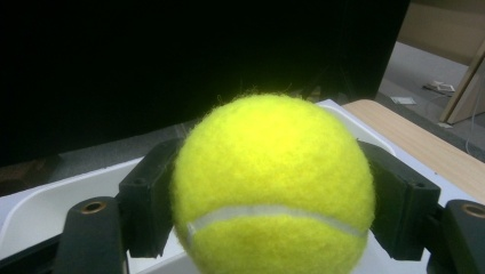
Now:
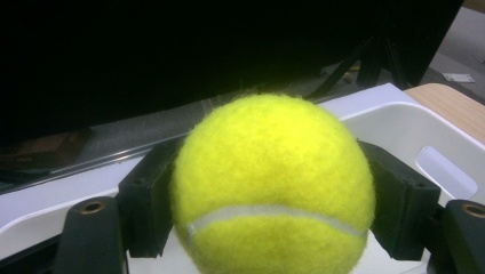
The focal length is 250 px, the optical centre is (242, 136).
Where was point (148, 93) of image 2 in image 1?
[122, 118]
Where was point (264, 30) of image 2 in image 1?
[232, 59]
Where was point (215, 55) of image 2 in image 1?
[187, 82]
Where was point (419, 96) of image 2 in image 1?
[354, 109]
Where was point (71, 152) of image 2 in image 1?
[38, 180]
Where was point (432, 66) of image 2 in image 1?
[381, 91]
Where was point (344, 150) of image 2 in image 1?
on the gripper
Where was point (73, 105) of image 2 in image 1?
[44, 131]
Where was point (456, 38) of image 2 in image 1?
[399, 67]
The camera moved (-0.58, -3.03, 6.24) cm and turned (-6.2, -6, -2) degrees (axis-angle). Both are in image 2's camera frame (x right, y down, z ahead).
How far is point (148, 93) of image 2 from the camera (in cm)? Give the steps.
Match in image 1: (122, 118)
Lens distortion: small
Corrected for the turn = (122, 118) rotated by (6.2, 6, 2) degrees = (152, 88)
Parallax in y = 88 - 93 = -5 px, too small to triangulate
Depth: about 106.4 cm
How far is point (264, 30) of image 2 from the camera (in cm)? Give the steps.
Match in image 1: (232, 59)
Lens distortion: small
Corrected for the turn = (232, 59) rotated by (6.2, 6, 2) degrees = (262, 28)
Parallax in x = 262 - 264 = -2 px, too small to triangulate
Depth: about 101.4 cm
